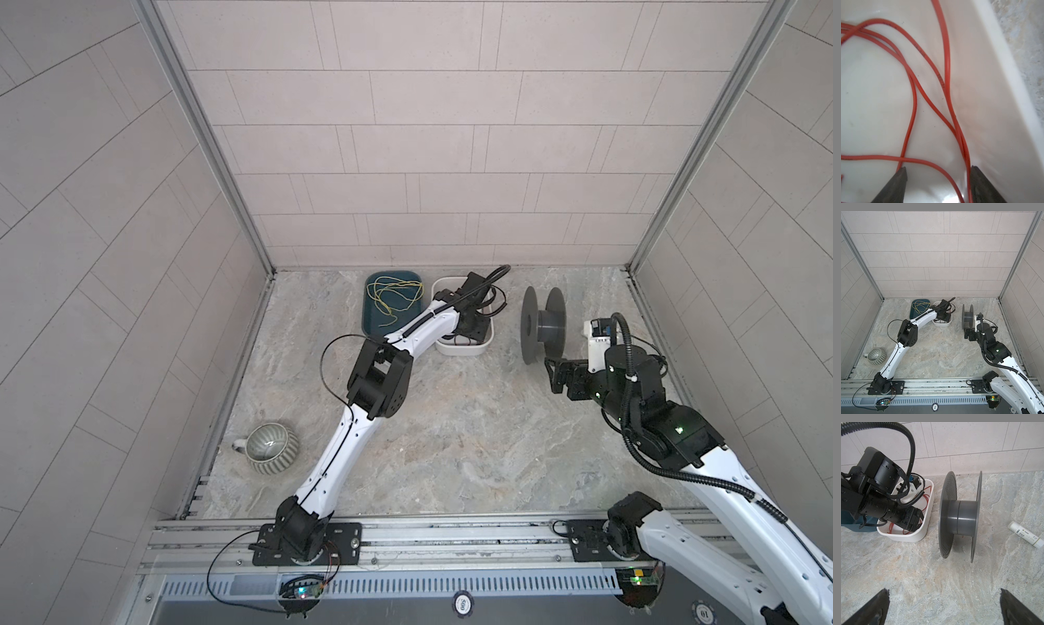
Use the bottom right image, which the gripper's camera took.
Still short of the glue stick at pixel x=1026, y=534 after the jaws advance 0.4 m straight ahead? Write 1 for yes and 0 for no. 0
Which way, and how far, should the hand shift sideways to be centered on the glue stick at pixel x=1026, y=534? 0.240 m right
